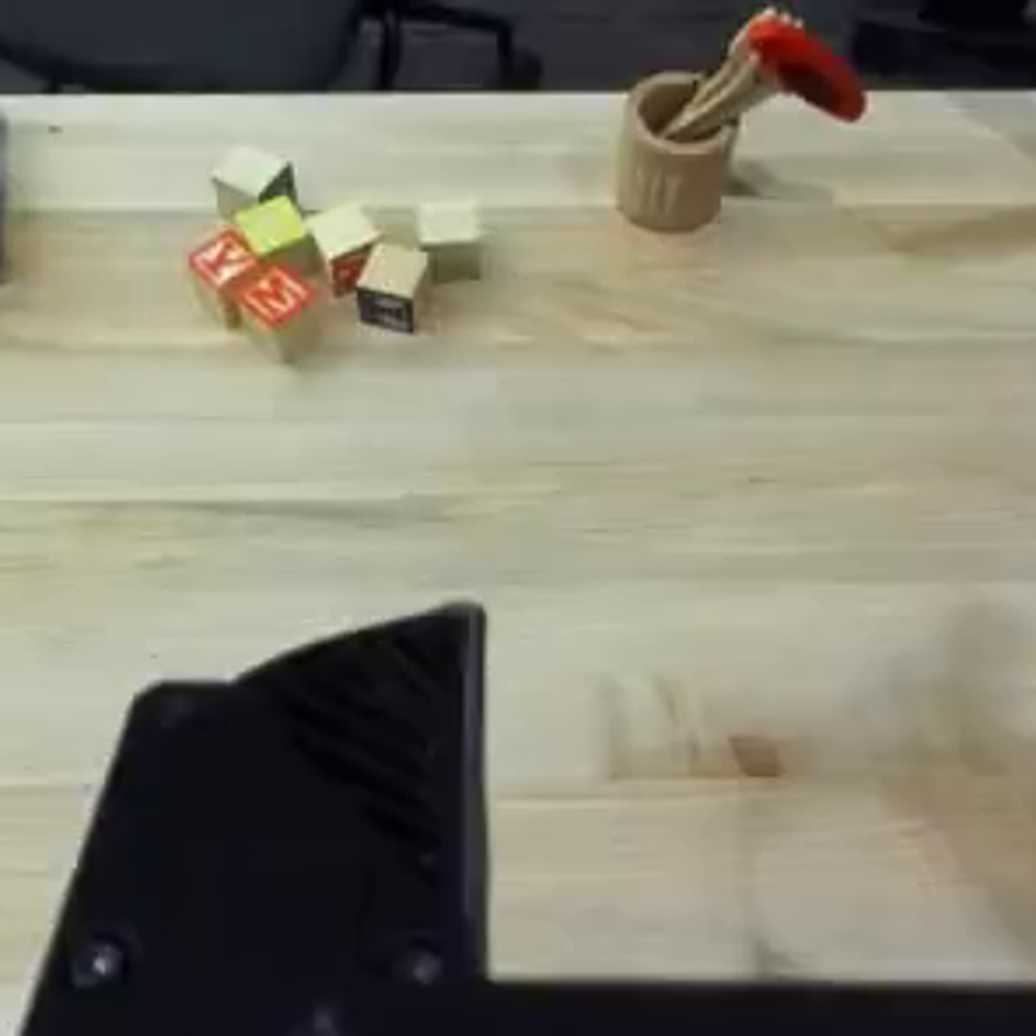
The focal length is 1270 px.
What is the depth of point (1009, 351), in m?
0.644
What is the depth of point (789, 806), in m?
0.533
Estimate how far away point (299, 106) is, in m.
0.731
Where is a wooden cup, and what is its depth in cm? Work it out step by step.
Pixel: (673, 173)
Endpoints: (619, 143), (730, 160)
Size in the image = √((730 − 619)² + (160 − 143)²) = 112 px
Actual size ≈ 5.7 cm
Distance = focal length × actual size / size in the image = 1270 × 5.7 / 112 = 64.6 cm
